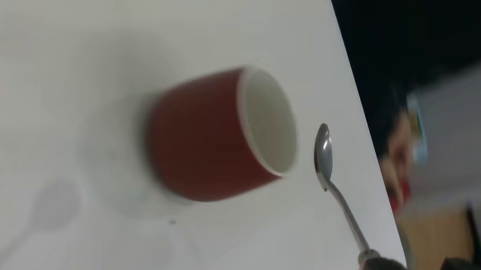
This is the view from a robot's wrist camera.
**Question:** Give me the width of the red cup near x=222, y=129, please.
A: 21 cm B: 11 cm
**Answer:** B

